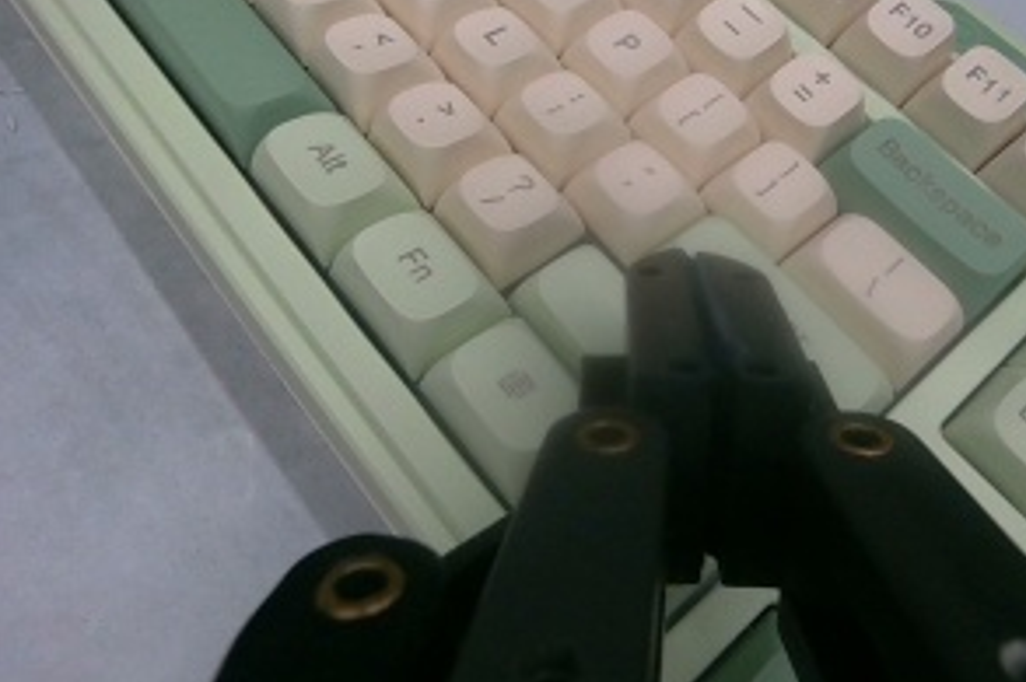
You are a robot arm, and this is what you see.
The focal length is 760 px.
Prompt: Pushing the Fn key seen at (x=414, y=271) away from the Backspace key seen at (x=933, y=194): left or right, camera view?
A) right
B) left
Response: B

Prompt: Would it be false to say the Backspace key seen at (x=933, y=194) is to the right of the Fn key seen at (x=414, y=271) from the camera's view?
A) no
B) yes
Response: A

